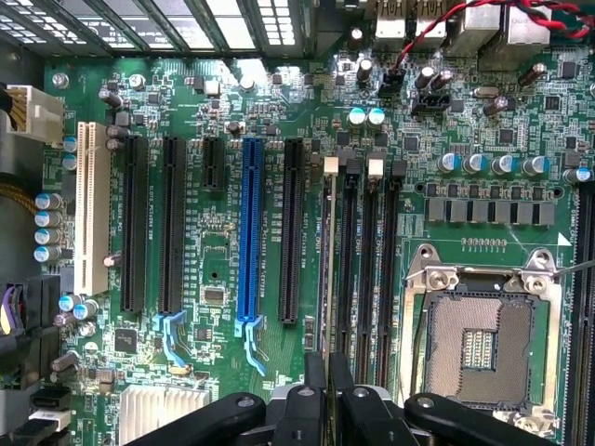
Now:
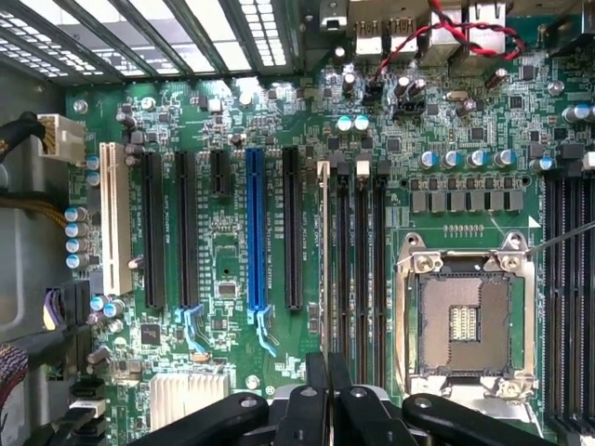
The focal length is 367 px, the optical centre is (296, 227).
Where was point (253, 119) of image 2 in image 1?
[254, 105]
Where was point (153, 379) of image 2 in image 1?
[125, 391]
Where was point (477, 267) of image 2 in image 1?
[497, 286]
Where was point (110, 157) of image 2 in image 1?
[89, 139]
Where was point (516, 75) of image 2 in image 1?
[554, 73]
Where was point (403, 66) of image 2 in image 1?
[427, 55]
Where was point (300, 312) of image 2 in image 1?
[295, 326]
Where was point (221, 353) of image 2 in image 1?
[204, 366]
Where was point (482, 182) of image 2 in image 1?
[508, 191]
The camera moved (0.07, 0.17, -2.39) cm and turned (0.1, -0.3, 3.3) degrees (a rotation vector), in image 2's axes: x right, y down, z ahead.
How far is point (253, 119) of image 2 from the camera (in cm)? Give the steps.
Same point in image 1: (254, 105)
Lens distortion: small
With the camera's turn undone = (254, 105) rotated by (-0.1, 0.3, -3.3) degrees = (249, 108)
Parallax in y = 108 - 119 = -11 px
Pixels from centre = 108 - 227 = -119 px
Depth = (focal length * move down - pixels from centre * move ahead) / parallax = (367 * 0.17 - (-119) * (-2.39)) / (-11) = (62.39 - 284.41) / (-11) = -222.02 / (-11) = 20.2 cm
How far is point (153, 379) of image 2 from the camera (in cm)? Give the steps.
Same point in image 1: (125, 391)
Lens distortion: small
With the camera's turn undone = (125, 391) rotated by (-0.1, 0.3, -3.3) degrees = (137, 401)
Parallax in y = 401 - 379 = 22 px
Pixels from centre = 401 - 227 = 174 px
Depth = (focal length * move down - pixels from centre * move ahead) / parallax = (367 * 0.17 - 174 * (-2.39)) / 22 = (62.39 - (-415.86)) / 22 = 478.25 / 22 = 21.7 cm
